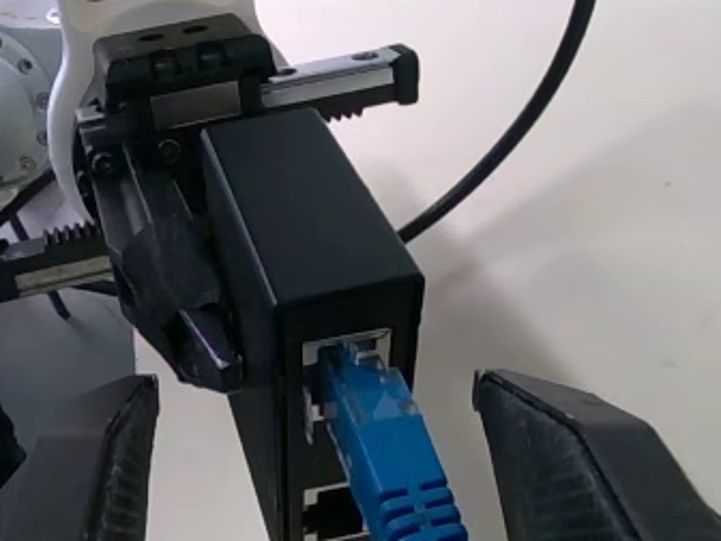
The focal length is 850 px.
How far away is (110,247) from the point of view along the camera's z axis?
153 mm

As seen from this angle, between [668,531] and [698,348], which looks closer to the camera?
[668,531]

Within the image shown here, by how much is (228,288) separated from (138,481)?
1.71 inches

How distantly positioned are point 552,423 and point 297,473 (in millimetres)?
53

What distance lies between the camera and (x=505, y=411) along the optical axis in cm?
10.8

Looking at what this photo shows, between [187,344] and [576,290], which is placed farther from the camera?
[576,290]

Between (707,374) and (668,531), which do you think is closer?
(668,531)

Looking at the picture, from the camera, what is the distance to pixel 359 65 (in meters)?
0.19

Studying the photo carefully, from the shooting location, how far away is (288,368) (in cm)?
12.0

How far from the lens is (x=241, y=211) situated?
12.8 centimetres

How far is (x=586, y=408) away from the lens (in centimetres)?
9.1

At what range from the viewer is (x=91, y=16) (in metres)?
0.19

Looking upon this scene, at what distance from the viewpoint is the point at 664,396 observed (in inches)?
8.87

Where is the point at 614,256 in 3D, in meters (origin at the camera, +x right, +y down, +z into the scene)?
(0.075, -0.004, 0.267)

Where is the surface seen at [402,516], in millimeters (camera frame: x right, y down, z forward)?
(4, 26, 91)

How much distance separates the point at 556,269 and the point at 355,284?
0.17 m

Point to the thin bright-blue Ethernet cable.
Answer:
[415, 529]

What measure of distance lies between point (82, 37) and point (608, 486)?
0.16 meters
